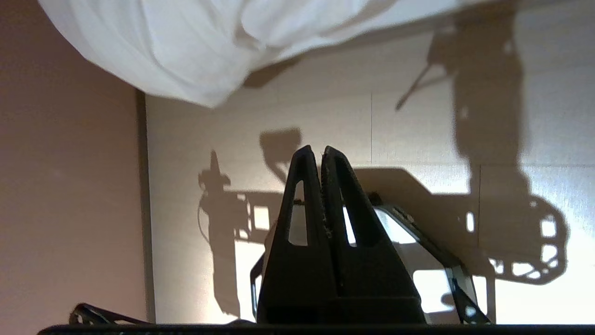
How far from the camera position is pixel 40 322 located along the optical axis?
4.029 ft

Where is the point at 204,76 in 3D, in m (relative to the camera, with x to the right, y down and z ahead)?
(-0.171, -0.167, 0.540)

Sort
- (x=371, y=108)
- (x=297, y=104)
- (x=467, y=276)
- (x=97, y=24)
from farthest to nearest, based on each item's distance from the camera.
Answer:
1. (x=297, y=104)
2. (x=371, y=108)
3. (x=467, y=276)
4. (x=97, y=24)

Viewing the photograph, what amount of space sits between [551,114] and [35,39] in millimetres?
1693

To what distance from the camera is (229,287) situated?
4.319 ft

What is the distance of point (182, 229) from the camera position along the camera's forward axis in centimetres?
147.4

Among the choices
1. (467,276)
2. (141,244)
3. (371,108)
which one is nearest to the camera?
(467,276)

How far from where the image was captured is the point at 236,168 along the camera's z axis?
118.2 centimetres

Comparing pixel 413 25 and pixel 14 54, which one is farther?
pixel 14 54

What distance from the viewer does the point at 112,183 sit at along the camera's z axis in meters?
1.422

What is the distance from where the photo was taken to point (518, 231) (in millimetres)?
688

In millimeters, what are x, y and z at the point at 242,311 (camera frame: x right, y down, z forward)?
(-244, 614, 1285)

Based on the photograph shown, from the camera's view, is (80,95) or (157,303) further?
(157,303)

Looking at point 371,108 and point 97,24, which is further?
point 371,108

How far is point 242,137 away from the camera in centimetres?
114.5

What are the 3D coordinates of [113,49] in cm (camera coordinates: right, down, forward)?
(-35.6, -22.9, 56.9)

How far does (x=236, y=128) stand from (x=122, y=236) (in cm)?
86.7

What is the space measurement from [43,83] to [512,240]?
167.9 cm

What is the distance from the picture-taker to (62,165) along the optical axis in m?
1.257

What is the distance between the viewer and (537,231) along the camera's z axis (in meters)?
0.667

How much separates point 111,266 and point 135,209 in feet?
0.957

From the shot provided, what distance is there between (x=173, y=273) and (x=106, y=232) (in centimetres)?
39.3

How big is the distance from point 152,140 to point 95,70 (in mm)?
385
